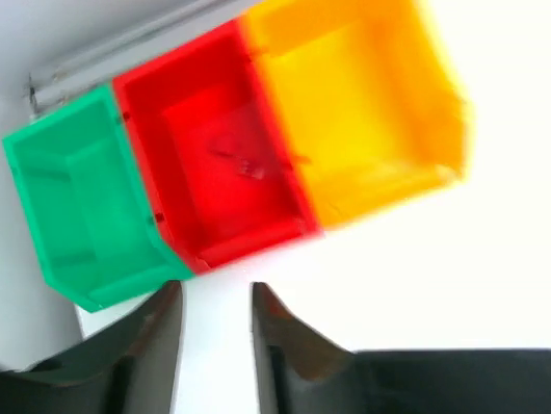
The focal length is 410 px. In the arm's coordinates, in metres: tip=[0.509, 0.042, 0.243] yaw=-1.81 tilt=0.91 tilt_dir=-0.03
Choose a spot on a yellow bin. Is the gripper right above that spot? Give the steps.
Yellow bin: at (368, 104)
Spot straight below the gripper: (293, 262)
Error right in the image ~ 0.067 m
Error up in the image ~ 0.139 m
Image right, in the arm's axes = (cos(yaw), sin(yaw)) = (cos(-1.81), sin(-1.81)) = (-0.237, -0.972)
Image up, in the arm's axes = (-sin(yaw), cos(yaw)) = (0.972, -0.237)
Move = error right * image right + error up * image up = 0.067 * (-0.237, -0.972) + 0.139 * (0.972, -0.237) = (0.119, -0.098) m
Goal = tip + move = (0.509, 0.042) + (0.119, -0.098) = (0.628, -0.056) m
Length of the move = sqrt(0.119**2 + (-0.098)**2) = 0.154 m
Lined up (within 0.02 m)? 0.154 >= 0.02, so no
